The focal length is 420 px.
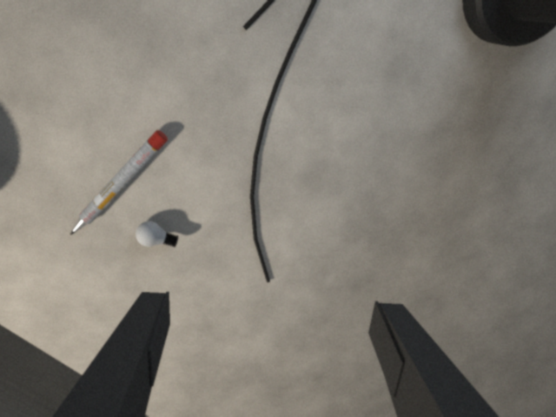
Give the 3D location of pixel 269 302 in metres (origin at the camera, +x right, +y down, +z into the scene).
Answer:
(-0.009, 0.101, 0.448)

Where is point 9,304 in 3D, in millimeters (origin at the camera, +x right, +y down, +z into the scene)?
(-257, 92, 382)

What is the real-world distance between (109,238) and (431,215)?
319mm

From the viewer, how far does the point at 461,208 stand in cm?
44.4

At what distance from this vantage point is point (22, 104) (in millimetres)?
305

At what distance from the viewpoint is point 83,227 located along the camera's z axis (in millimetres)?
362

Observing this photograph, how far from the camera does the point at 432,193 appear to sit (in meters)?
0.426

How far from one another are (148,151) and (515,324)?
499mm

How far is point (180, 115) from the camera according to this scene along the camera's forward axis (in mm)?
336

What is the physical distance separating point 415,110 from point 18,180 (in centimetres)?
34.6

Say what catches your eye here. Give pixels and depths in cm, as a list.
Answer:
- bulb [155,235]: 35.8 cm
- marker [121,180]: 33.7 cm

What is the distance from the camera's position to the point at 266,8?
1.017 feet

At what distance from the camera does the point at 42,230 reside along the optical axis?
355 millimetres

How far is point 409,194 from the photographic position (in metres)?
0.421

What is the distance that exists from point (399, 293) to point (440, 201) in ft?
0.385
